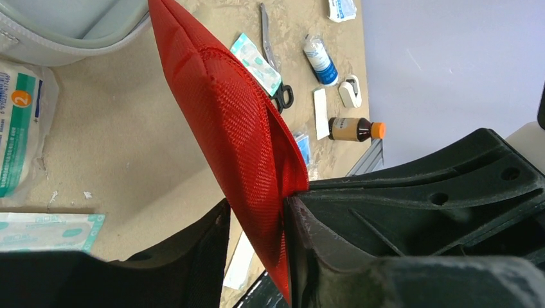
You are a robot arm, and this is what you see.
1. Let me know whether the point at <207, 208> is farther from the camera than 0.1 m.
yes
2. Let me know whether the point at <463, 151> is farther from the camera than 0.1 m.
yes
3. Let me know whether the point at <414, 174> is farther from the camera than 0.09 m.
yes
